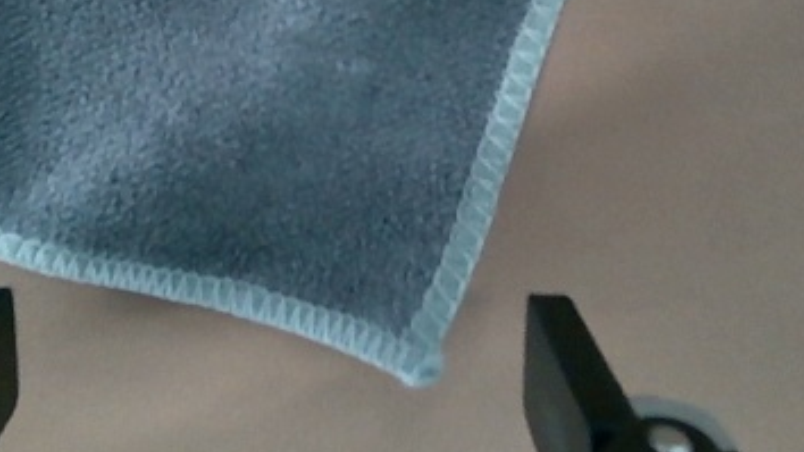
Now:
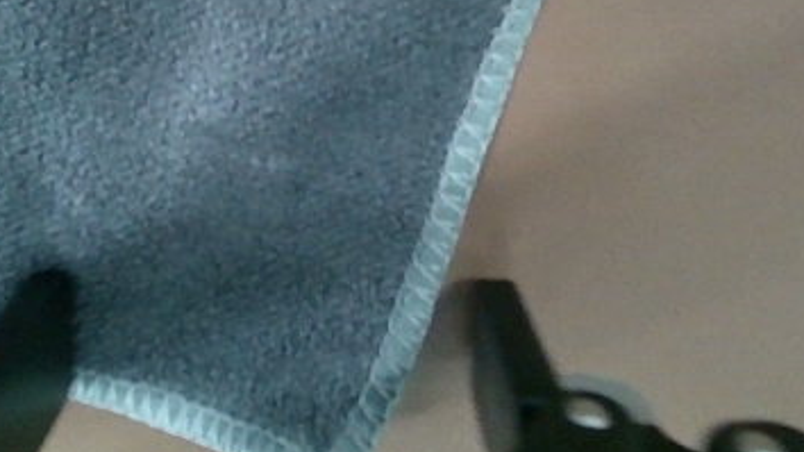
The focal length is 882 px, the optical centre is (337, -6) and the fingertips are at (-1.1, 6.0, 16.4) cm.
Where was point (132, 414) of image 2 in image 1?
[219, 306]
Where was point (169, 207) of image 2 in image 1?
[261, 111]
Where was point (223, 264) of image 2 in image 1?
[303, 163]
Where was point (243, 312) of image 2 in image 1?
[320, 207]
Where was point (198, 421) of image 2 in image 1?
[281, 309]
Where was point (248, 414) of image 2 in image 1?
[328, 300]
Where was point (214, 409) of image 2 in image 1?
[295, 298]
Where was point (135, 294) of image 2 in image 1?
[223, 193]
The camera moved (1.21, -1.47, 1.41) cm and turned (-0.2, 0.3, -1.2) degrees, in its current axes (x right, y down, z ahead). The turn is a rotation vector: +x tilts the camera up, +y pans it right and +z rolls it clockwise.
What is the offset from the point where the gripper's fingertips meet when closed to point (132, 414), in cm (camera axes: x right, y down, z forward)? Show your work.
Match in image 1: (219, 306)
Lens distortion: small
Corrected for the turn = (219, 306) rotated by (0.2, -0.3, 1.2) degrees = (208, 300)
Parallax in y = 300 - 414 = -114 px
Pixels from centre = 300 - (-6) = 306 px
Depth = (focal length * move down - pixels from centre * move ahead) / parallax = (882 * (-1.47) - 306 * 1.41) / (-114) = (-1296.54 - 431.46) / (-114) = -1728 / (-114) = 15.2 cm
Right of the camera = (x - centre x) * depth / focal length = (132 - 337) * 15.2 / 882 = -3.5 cm
Down from the camera = (y - centre y) * depth / focal length = (414 - (-6)) * 15.2 / 882 = 7.2 cm
Offset = (right, down, depth) - fingertips = (-3.5, 7.2, 15.2) - (-1.1, 6.0, 16.4) = (-2.4, 1.2, -1.2) cm
Would the fingertips close on that exact spot? maybe
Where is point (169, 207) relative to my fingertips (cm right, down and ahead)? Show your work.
Match in image 1: (261, 111)
Lens distortion: small
Corrected for the turn = (261, 111) rotated by (0.2, -0.3, 1.2) degrees = (254, 106)
Parallax in y = 106 - 207 = -101 px
Pixels from centre = 106 - (-6) = 112 px
Depth = (focal length * move down - pixels from centre * move ahead) / parallax = (882 * (-1.47) - 112 * 1.41) / (-101) = (-1296.54 - 157.92) / (-101) = -1454.46 / (-101) = 14.4 cm
Right of the camera = (x - centre x) * depth / focal length = (169 - 337) * 14.4 / 882 = -2.7 cm
Down from the camera = (y - centre y) * depth / focal length = (207 - (-6)) * 14.4 / 882 = 3.5 cm
Offset = (right, down, depth) - fingertips = (-2.7, 3.5, 14.4) - (-1.1, 6.0, 16.4) = (-1.6, -2.5, -2.0) cm
Would the fingertips close on that exact spot? no
